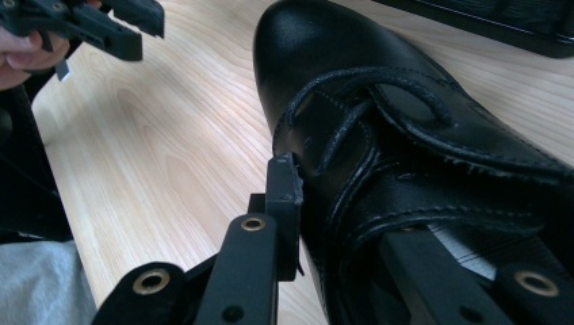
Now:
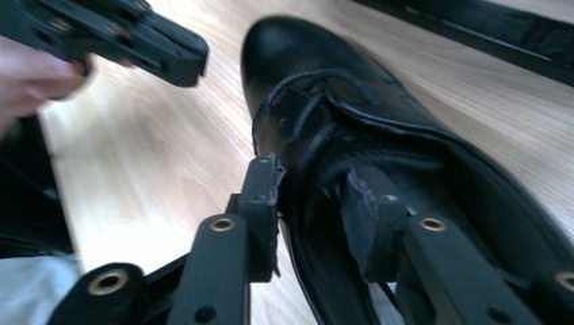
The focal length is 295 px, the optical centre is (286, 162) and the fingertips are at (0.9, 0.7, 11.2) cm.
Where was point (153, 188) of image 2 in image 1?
[138, 168]
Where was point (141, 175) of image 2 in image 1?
[126, 156]
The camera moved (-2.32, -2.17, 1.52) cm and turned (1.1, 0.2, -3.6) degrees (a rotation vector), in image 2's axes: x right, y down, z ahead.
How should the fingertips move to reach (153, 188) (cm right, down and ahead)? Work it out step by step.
In image 1: (138, 168)
Lens distortion: small
With the camera's turn undone = (138, 168) rotated by (-1.1, -0.2, 3.6) degrees = (136, 164)
Disparity in y = 164 − 188 = -24 px
Pixels from centre = 164 − 162 = 2 px
Depth = (focal length × move down − pixels from centre × move ahead) / disparity = (295 × (-2.17) − 2 × 1.52) / (-24) = (-640.15 − 3.04) / (-24) = -643.19 / (-24) = 26.8 cm
Right of the camera = (x − centre x) × depth / focal length = (153 − 286) × 26.8 / 295 = -12.1 cm
Down from the camera = (y − centre y) × depth / focal length = (188 − 162) × 26.8 / 295 = 2.4 cm
From the fingertips = (right, down, depth) − fingertips = (-12.1, 2.4, 26.8) − (0.9, 0.7, 11.2) = (-13.0, 1.7, 15.6) cm
Would the fingertips close on that exact spot? no
